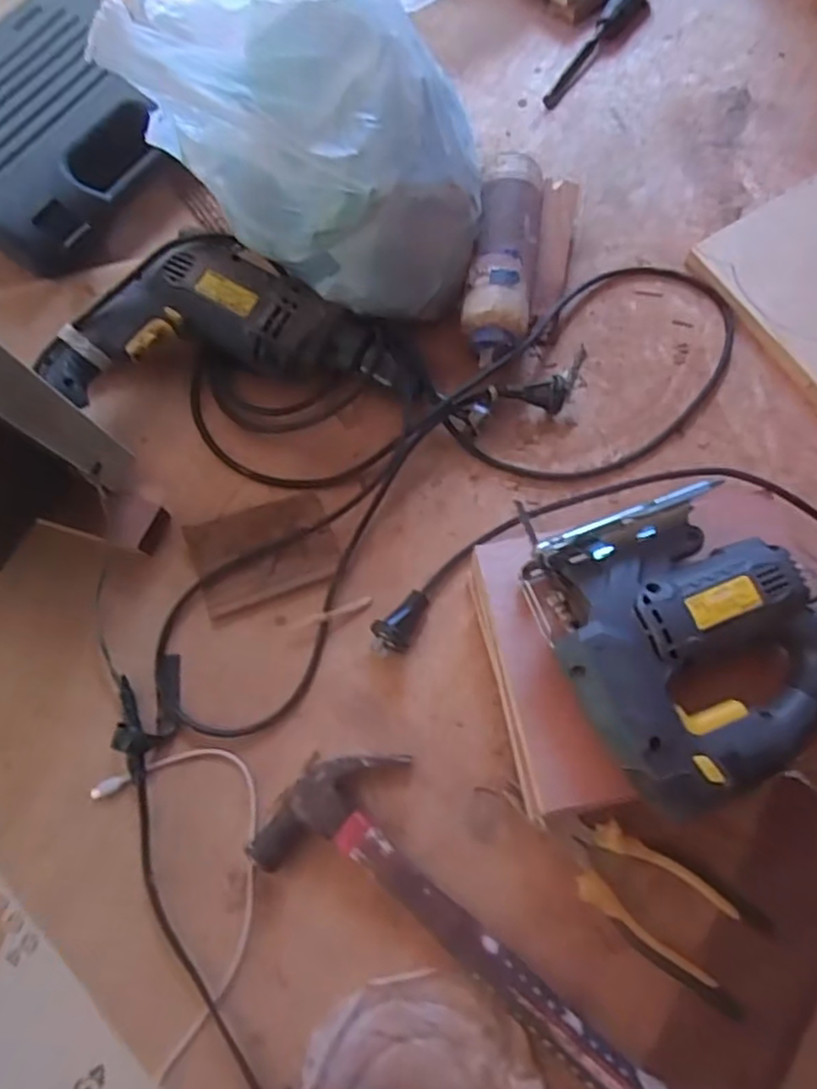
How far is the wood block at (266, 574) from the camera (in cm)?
58.4
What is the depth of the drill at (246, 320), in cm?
60.8
